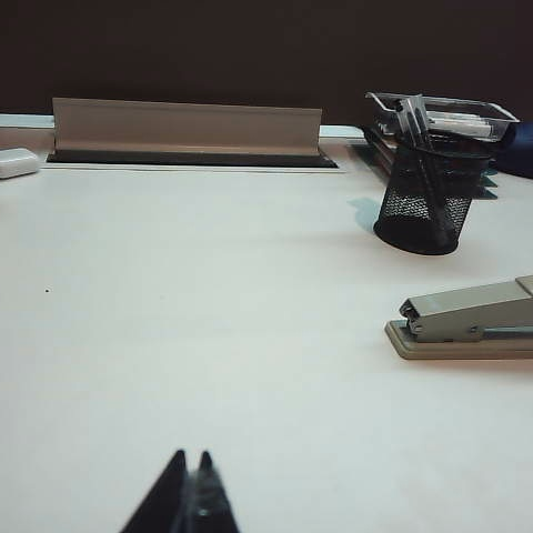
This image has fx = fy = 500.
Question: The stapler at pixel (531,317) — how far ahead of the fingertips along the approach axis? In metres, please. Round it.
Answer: Approximately 0.23 metres.

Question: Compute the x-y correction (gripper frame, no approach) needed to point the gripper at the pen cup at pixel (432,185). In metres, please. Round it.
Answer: To center the pen cup at pixel (432,185) on the tool axis, the gripper moves 0.18 metres to the right and 0.08 metres down.

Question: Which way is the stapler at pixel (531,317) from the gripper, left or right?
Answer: Right!

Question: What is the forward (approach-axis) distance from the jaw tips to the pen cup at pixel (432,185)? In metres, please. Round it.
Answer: 0.38 metres along the approach axis.

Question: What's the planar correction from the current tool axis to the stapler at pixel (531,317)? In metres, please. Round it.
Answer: Move 0.21 metres to the right and 0.12 metres down.

